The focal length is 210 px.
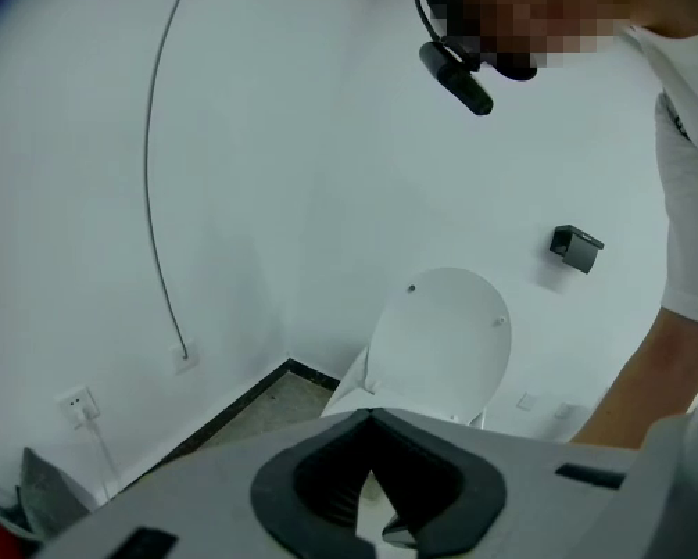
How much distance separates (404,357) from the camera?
21.63 inches

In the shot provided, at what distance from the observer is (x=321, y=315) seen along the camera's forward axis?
104.9cm

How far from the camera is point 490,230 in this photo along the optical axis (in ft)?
2.348

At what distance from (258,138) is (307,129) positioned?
0.275 meters

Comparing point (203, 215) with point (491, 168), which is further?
point (491, 168)

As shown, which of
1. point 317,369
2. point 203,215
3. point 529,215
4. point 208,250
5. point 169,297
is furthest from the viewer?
point 317,369

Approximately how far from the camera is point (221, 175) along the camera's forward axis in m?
0.541

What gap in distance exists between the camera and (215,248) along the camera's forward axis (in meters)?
0.597

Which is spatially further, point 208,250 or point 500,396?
point 500,396

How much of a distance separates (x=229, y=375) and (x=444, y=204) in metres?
1.110

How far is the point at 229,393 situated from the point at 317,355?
487mm

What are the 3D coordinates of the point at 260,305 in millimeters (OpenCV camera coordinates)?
(-378, 106, 853)

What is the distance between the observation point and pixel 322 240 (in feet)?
3.238

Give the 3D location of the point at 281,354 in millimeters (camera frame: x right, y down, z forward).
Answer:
(-382, 408, 1087)

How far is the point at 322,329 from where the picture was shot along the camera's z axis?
3.466 ft

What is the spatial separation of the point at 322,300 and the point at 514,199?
95.2 cm

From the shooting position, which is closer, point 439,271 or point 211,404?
point 439,271

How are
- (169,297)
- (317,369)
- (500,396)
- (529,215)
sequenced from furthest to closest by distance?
1. (317,369)
2. (500,396)
3. (529,215)
4. (169,297)

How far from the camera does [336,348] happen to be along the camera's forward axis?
1.046 meters

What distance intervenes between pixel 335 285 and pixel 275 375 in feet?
1.961

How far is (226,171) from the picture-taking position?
553mm

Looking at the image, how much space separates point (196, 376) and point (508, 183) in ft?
4.421

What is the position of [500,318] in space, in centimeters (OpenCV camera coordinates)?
(39.4, 9.3, 46.0)
